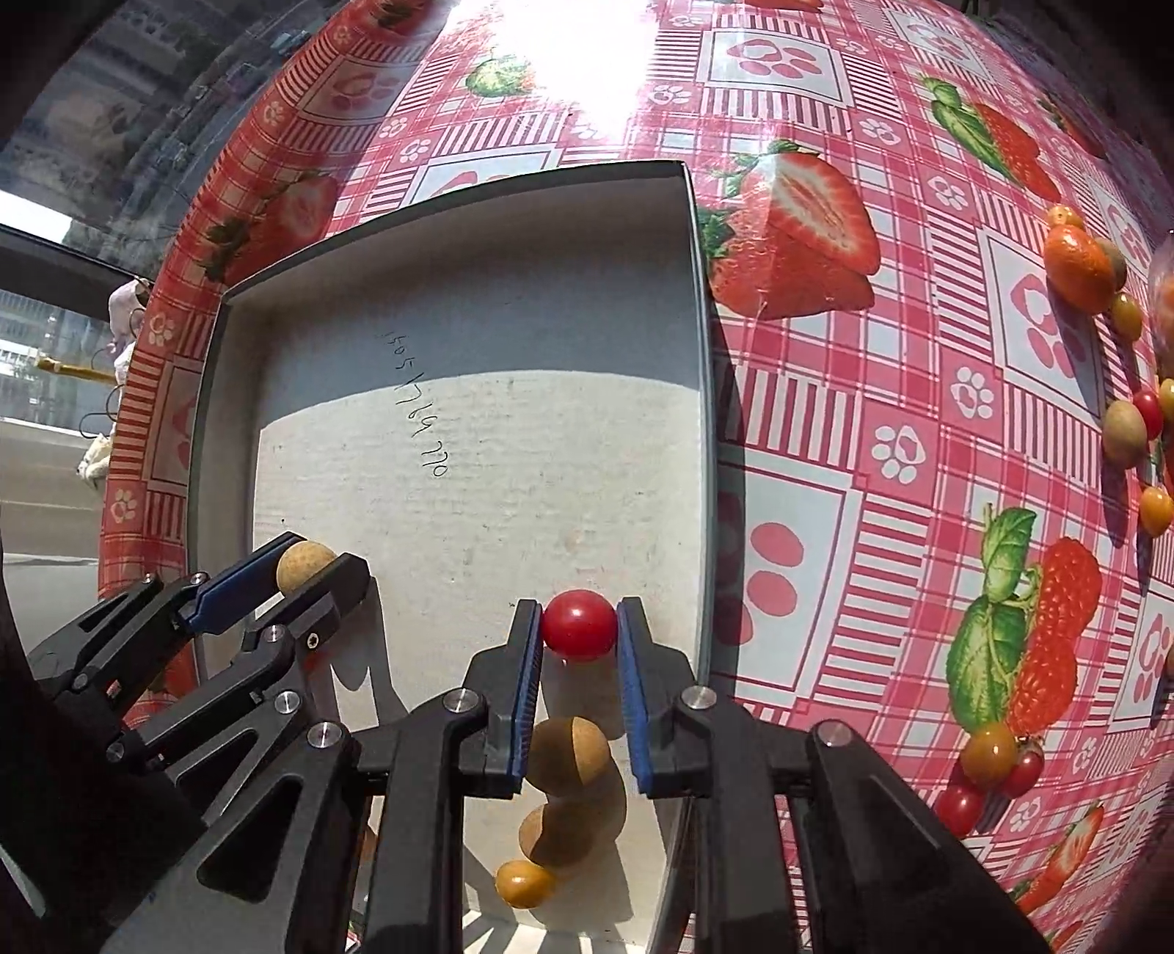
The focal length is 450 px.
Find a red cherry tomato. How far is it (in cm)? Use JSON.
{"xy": [580, 626], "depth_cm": 11.0}
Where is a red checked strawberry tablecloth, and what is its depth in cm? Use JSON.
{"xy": [881, 441], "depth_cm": 11.4}
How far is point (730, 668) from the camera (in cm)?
12.2
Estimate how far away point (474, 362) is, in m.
0.144
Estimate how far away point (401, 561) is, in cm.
14.8
